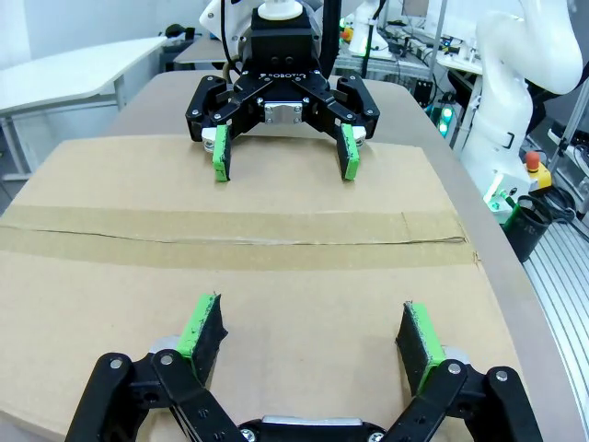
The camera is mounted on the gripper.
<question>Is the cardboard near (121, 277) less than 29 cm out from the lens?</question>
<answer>yes</answer>
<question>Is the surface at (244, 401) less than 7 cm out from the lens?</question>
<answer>no</answer>
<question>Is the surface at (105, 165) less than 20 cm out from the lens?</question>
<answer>no</answer>
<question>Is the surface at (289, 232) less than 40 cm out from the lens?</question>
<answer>yes</answer>
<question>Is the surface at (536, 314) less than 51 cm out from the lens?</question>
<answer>yes</answer>
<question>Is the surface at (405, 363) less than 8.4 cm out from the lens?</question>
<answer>no</answer>
